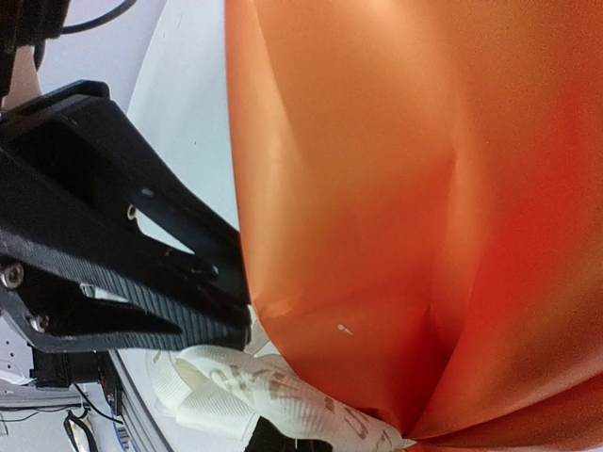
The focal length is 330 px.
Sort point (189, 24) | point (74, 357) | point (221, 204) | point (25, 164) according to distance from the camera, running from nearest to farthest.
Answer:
point (25, 164) → point (221, 204) → point (189, 24) → point (74, 357)

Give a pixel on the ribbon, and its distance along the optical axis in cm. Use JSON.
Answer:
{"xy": [254, 386], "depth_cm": 7.0}

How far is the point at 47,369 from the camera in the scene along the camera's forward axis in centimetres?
35.6

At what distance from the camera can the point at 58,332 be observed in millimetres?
85

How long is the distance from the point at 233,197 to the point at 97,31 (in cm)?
52.9

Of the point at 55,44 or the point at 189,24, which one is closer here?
the point at 189,24

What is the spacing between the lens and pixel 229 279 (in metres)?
0.084

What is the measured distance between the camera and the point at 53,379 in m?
0.360

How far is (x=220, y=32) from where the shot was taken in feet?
0.967

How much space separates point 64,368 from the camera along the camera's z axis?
38.9 centimetres

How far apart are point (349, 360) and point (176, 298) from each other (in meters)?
0.048

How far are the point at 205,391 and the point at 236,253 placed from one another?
1.69 inches

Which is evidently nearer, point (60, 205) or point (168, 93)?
point (60, 205)

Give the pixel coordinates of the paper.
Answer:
(405,188)

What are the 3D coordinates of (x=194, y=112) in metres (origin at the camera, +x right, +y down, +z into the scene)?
(-0.102, -0.116, 0.306)

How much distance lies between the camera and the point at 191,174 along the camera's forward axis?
11.43 inches

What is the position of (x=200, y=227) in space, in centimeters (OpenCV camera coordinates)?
(-2.4, 0.0, 8.0)

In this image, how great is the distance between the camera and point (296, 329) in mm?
83

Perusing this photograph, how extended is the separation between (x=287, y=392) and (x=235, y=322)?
0.071 feet
